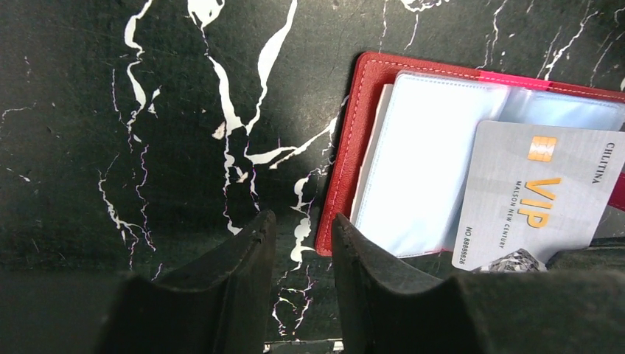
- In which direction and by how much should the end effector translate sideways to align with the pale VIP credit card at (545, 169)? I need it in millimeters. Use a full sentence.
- Taken left-right from the claw, the pale VIP credit card is located 108 mm right.
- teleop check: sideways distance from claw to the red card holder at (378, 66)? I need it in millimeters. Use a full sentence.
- With respect to the gripper tips, the lateral displacement of the red card holder is 31 mm right.
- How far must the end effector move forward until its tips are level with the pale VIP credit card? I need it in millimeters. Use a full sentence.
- Ignoring sideways offset, the pale VIP credit card is ahead of the fingertips along the gripper's axis by 11 mm.
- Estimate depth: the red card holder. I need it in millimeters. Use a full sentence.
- The camera sees the red card holder at a depth of 128 mm.
